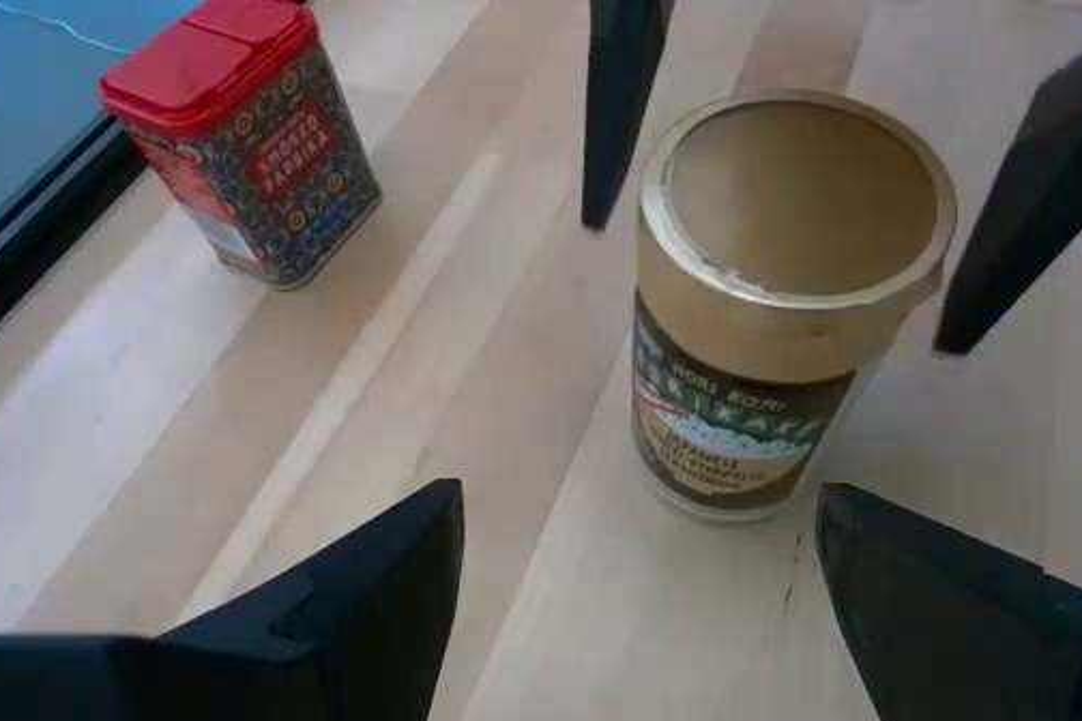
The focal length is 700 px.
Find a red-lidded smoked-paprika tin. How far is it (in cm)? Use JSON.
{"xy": [226, 97], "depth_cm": 21.4}
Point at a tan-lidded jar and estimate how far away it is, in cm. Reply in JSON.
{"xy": [795, 192], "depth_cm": 13.1}
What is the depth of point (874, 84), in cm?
31.0
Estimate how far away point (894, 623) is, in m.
0.084
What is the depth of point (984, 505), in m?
0.211
